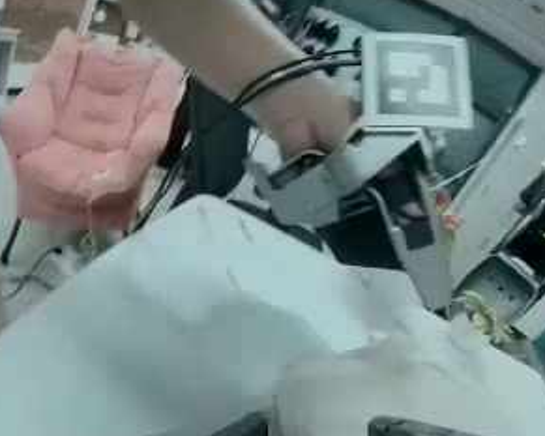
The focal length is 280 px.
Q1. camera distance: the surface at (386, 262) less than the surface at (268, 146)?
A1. yes

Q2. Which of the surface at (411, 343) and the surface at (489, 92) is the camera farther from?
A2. the surface at (489, 92)

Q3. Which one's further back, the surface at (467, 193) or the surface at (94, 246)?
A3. the surface at (467, 193)

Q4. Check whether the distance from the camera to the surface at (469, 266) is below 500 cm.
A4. yes

